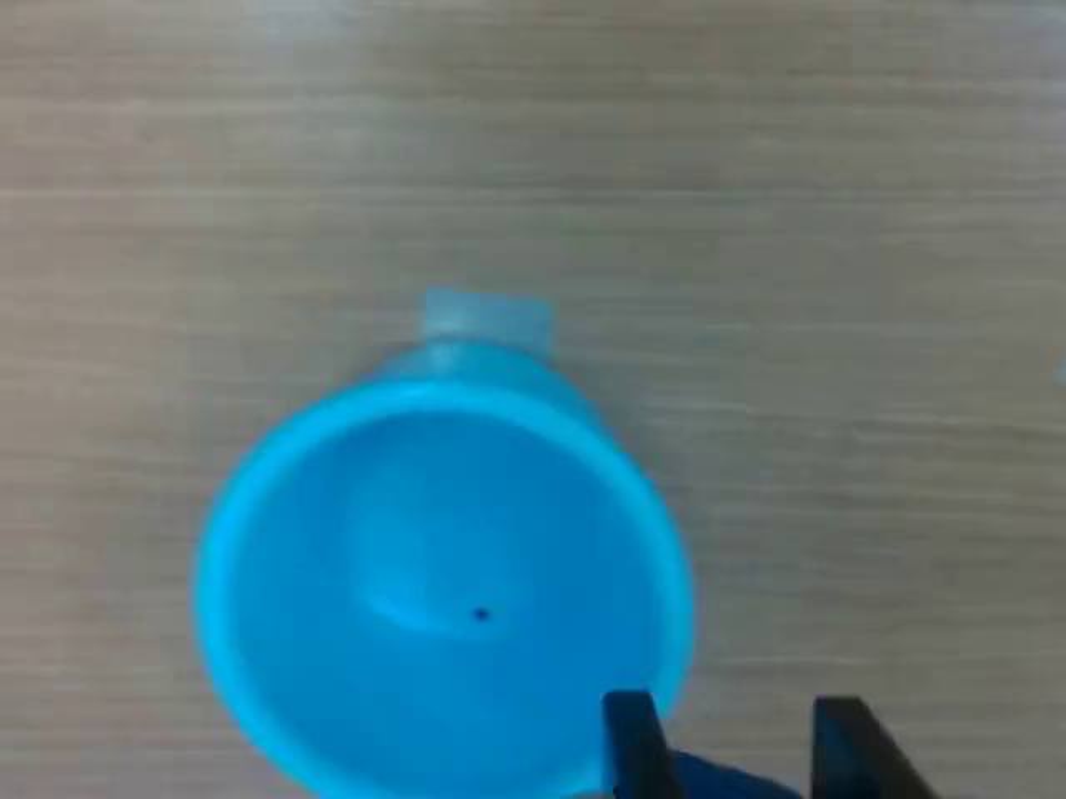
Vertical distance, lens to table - 26 centimeters
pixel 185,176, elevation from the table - 0 centimeters
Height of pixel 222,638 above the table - 7 centimeters
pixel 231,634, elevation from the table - 7 centimeters
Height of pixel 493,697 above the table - 4 centimeters
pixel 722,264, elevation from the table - 0 centimeters
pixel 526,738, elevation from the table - 6 centimeters
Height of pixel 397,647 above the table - 2 centimeters
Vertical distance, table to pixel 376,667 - 3 centimeters
